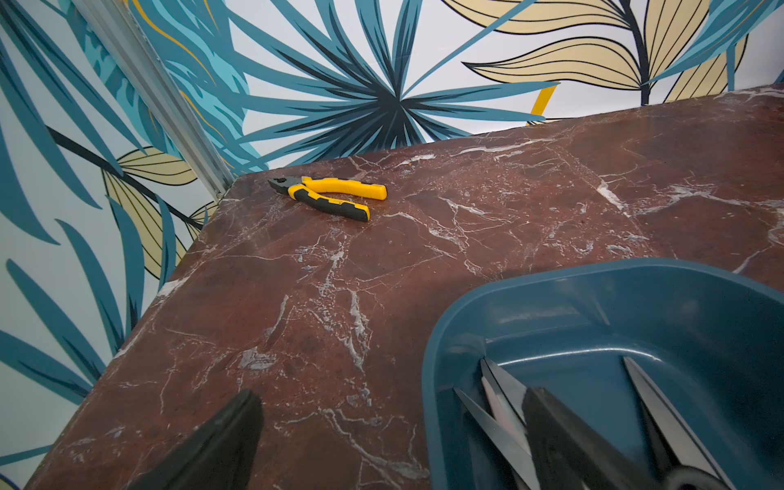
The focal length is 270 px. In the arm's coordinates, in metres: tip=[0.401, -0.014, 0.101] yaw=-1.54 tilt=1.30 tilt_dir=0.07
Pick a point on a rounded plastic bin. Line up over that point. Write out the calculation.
Rounded plastic bin: pixel (692, 319)
Going straight down, the gripper lands at: (414, 462)
Gap right in the image ≈ 0.152 m
Gap up in the image ≈ 0.042 m
Image right, in the arm's axes = (cos(yaw), sin(yaw)) = (cos(-1.54), sin(-1.54)) = (0.031, -1.000)
Image up, in the arm's axes = (-sin(yaw), cos(yaw)) = (1.000, 0.031)
Move = gap right * image right + gap up * image up = 0.152 * (0.031, -1.000) + 0.042 * (1.000, 0.031) = (0.047, -0.151) m
Goal = tip + move = (0.401, -0.014) + (0.047, -0.151) = (0.448, -0.165) m
Distance to move = sqrt(0.047^2 + (-0.151)^2) = 0.158 m
Lined up before moving (within 0.02 m)? 0.158 >= 0.02, so no
